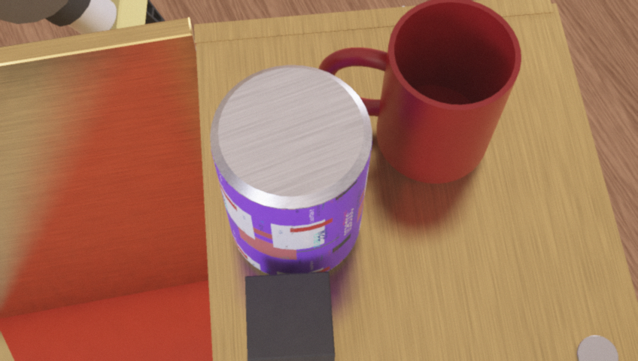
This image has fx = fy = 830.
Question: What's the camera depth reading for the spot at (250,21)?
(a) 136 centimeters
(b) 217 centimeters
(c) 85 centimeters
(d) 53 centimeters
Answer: (d)

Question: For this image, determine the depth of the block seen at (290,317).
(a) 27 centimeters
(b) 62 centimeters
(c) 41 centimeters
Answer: (c)

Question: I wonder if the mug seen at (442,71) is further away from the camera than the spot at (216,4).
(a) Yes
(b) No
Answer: (b)

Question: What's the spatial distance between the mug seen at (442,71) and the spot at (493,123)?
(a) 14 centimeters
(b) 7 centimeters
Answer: (b)

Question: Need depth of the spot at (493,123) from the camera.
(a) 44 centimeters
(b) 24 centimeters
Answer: (a)

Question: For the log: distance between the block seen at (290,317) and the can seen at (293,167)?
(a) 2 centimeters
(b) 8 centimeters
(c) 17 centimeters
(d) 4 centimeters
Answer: (b)

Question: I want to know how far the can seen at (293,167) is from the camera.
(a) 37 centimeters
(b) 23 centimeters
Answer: (a)

